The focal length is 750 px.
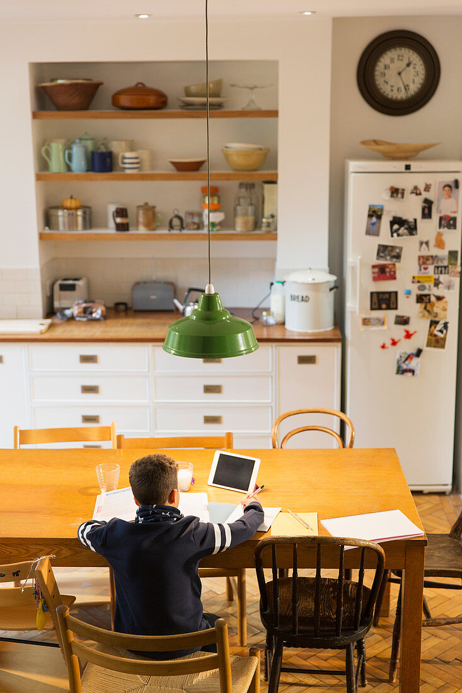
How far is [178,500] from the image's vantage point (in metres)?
2.46

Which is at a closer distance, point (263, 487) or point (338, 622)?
point (338, 622)

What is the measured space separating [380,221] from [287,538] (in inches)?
96.3

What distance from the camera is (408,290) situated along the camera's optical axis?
445 cm

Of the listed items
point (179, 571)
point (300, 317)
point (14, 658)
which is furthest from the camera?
point (300, 317)

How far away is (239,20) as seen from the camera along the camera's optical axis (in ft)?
14.7

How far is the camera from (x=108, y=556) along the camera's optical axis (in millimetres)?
2303

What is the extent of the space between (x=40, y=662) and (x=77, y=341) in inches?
84.2

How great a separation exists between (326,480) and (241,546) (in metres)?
0.59

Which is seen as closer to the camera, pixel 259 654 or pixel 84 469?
pixel 259 654

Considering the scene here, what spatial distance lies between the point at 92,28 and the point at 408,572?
3623 mm

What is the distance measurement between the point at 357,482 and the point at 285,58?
275 cm

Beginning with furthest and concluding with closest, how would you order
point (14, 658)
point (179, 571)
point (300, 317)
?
point (300, 317) > point (14, 658) > point (179, 571)

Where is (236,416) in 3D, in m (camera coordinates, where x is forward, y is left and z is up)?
(4.66, -0.04, -0.44)

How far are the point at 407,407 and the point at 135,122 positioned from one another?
102 inches

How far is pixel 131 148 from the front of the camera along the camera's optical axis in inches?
198

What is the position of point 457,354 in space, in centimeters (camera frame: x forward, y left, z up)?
(475, -144, -5)

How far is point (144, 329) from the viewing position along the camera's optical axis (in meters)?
4.69

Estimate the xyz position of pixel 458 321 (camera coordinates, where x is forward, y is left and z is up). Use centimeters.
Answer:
(469, -143, 16)

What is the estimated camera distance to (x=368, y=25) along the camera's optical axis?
15.3ft

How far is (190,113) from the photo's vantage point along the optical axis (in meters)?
4.61

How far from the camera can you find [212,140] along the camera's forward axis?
5039 millimetres

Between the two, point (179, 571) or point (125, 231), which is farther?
point (125, 231)
